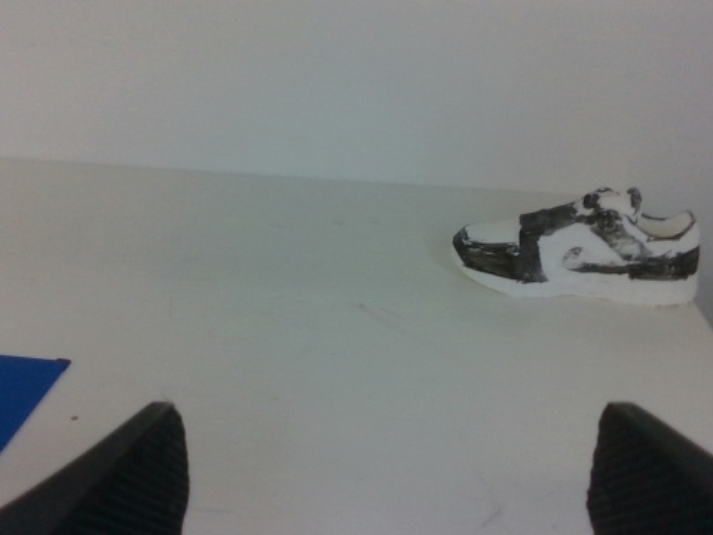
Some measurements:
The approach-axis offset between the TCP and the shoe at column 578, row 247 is 0.329 m.
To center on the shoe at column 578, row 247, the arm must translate right.
